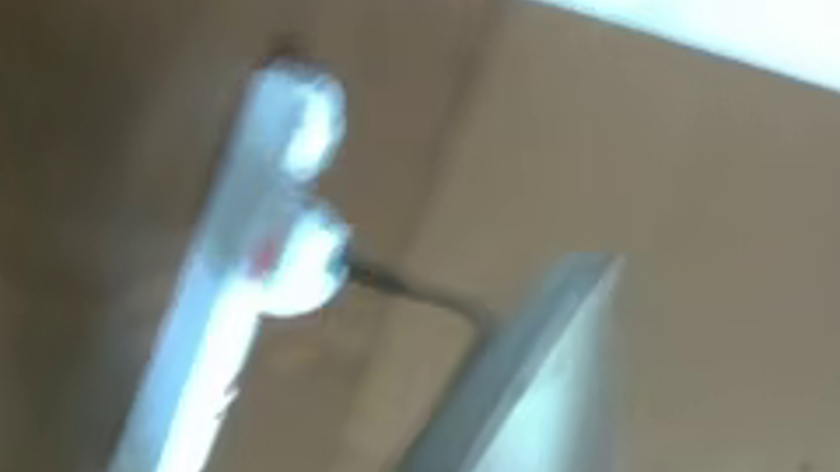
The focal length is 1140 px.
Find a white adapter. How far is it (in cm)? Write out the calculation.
Pixel: (264, 267)
Edges: (182, 265), (306, 311)
Size in pixels = √((306 − 182)² + (311 − 265)²) = 132 px
Physical size ≈ 6.2 cm
Distance from the camera = focal length × physical size ÷ size in pixels = 1140 × 6.2 ÷ 132 = 53.5 cm
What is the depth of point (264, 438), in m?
0.76
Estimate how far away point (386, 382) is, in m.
0.96
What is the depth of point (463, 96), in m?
0.95
